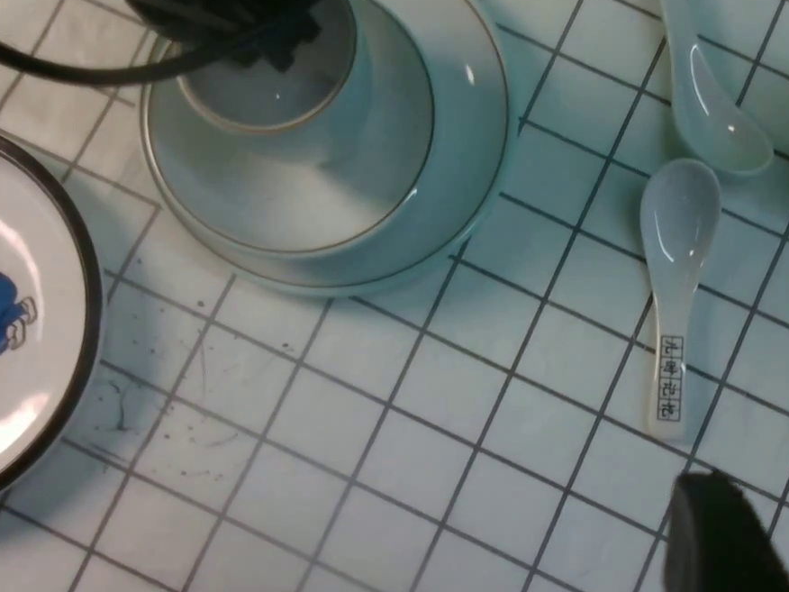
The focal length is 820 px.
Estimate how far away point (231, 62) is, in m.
0.304
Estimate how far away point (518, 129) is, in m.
0.411
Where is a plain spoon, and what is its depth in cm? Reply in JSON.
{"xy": [722, 135], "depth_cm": 41.8}
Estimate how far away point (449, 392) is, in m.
0.398
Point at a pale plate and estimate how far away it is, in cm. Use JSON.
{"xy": [450, 194], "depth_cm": 39.9}
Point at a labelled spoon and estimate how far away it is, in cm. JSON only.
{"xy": [682, 189], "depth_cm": 39.8}
